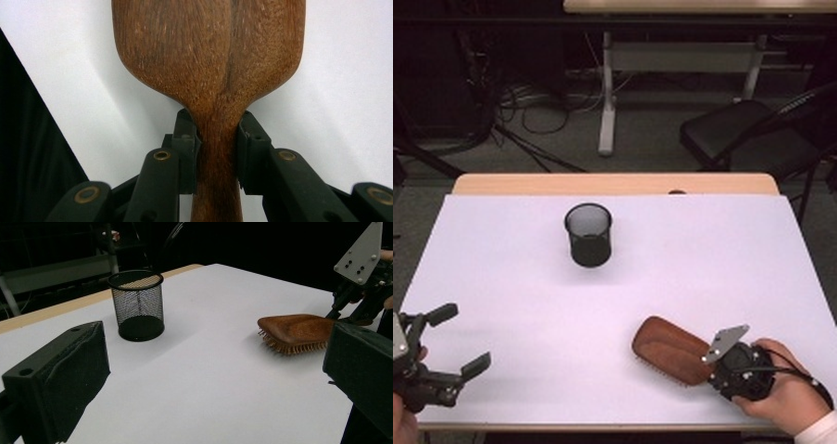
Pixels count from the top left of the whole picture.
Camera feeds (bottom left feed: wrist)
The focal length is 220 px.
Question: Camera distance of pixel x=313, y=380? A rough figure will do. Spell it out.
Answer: three hundred twelve millimetres

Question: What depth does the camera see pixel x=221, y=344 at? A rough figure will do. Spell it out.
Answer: three hundred eighty-one millimetres

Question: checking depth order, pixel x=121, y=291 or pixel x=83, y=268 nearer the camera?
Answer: pixel x=121, y=291

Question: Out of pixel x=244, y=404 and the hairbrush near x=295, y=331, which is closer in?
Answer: pixel x=244, y=404

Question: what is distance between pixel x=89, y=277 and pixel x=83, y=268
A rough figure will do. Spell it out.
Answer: five hundred twenty-two millimetres

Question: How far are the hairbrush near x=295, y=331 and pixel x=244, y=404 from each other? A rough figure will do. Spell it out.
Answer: one hundred fifty-one millimetres

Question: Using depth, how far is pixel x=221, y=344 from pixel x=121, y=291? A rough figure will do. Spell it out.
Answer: one hundred eighty-two millimetres

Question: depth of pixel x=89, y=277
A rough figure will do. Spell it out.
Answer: two thousand two hundred sixteen millimetres

